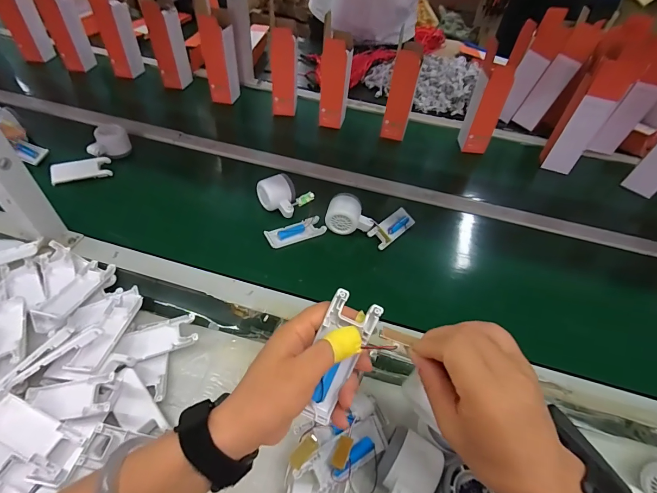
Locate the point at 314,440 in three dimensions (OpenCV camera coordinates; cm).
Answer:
(-1.5, 19.9, 35.9)

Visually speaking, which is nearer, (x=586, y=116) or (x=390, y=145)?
(x=586, y=116)

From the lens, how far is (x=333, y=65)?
0.796 meters

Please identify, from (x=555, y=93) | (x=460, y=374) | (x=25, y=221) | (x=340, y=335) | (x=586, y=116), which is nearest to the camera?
(x=460, y=374)

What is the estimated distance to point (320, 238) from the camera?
2.041 feet

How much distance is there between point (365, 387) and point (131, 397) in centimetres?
27.2

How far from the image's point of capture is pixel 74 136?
3.253ft

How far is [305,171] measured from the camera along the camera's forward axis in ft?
2.494

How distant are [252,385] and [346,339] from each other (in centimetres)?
7.3

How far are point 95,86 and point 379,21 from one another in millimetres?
917

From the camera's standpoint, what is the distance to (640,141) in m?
0.883

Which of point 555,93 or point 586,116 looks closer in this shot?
point 586,116

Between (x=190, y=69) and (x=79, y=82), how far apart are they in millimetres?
345

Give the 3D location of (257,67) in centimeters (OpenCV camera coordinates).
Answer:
(-22.1, -56.0, 109.4)

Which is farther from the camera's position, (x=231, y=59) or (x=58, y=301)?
(x=231, y=59)

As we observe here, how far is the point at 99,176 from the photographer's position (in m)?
0.682

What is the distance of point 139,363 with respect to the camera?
16.66 inches

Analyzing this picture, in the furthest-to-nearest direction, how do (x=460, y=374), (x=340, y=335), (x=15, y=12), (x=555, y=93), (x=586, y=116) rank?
(x=15, y=12)
(x=555, y=93)
(x=586, y=116)
(x=340, y=335)
(x=460, y=374)

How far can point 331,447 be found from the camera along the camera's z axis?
37.1 cm

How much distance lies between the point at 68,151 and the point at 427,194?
89.3 cm

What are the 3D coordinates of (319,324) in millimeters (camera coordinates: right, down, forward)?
(-7, 63, 282)

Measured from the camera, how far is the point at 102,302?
0.481m

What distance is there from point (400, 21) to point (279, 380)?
4.195 feet
